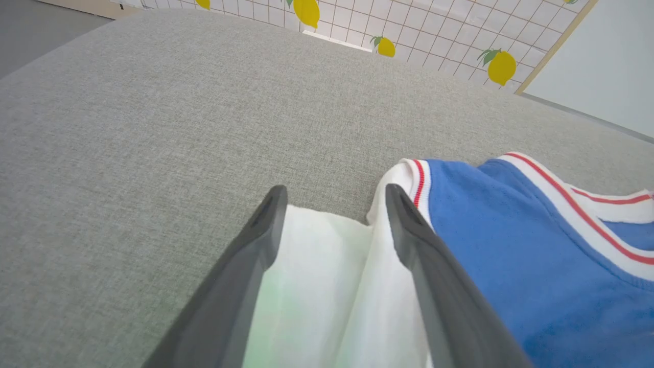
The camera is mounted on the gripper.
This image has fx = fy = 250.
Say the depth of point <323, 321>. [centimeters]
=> 10.6
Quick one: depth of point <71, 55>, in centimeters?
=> 20.1
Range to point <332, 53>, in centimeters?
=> 26.1
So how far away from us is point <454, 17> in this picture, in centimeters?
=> 63.2
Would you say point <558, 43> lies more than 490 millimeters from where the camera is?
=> Yes
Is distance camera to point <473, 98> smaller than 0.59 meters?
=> Yes
